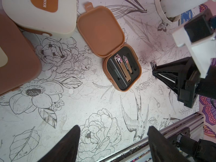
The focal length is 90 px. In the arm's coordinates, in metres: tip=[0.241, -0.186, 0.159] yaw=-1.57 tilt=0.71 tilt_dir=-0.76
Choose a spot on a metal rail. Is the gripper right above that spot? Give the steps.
Metal rail: pixel (171, 126)
Where the gripper would land: (84, 103)
Gap right in the image ≈ 0.384 m
Gap up in the image ≈ -0.140 m
Image right, in the arm's axes = (cos(yaw), sin(yaw)) = (cos(-1.57), sin(-1.57)) = (0.001, -1.000)
Image up, in the arm's axes = (-sin(yaw), cos(yaw)) = (1.000, 0.001)
Move = gap right × image right + gap up × image up = 0.384 × (0.001, -1.000) + (-0.140) × (1.000, 0.001) = (-0.140, -0.384) m
New position = tip + move = (0.241, -0.186) + (-0.140, -0.384) = (0.101, -0.570) m
Distance to move = √((-0.140)² + (-0.384)²) = 0.409 m
Lined up (within 0.02 m)? 0.409 ≥ 0.02, so no
